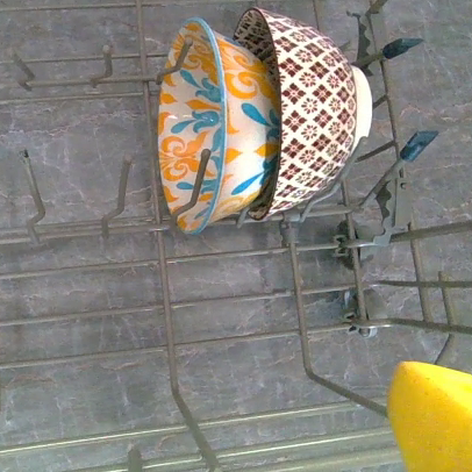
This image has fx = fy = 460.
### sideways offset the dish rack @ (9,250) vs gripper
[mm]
left by 113 mm

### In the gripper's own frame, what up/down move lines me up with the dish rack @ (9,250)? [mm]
down by 92 mm

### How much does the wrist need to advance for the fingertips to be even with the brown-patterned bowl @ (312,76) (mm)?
~152 mm

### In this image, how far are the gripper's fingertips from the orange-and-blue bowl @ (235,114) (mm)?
~150 mm

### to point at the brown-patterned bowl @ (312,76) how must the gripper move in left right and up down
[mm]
right by 67 mm / up by 37 mm

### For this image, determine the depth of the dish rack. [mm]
~321 mm

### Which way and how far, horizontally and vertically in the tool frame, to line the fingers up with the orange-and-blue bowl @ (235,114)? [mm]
right by 31 mm / up by 20 mm

